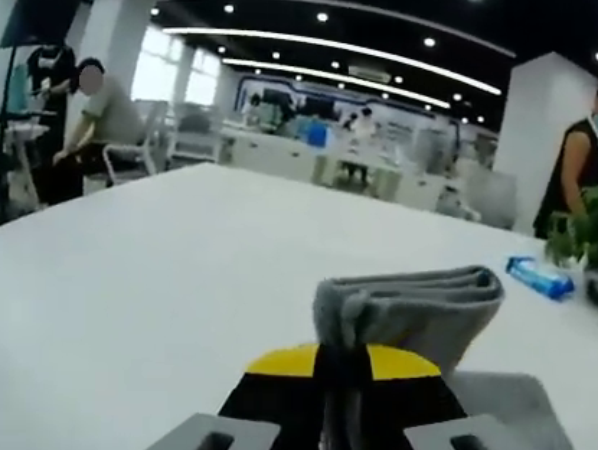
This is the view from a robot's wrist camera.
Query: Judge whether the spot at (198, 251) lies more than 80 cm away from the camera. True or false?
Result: false
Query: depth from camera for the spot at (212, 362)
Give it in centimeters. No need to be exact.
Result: about 25 cm
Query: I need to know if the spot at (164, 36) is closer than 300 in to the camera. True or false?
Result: true
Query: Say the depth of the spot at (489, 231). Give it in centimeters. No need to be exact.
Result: about 98 cm
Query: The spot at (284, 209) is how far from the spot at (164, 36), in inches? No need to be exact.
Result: about 196 in
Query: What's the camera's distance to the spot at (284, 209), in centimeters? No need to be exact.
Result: about 74 cm
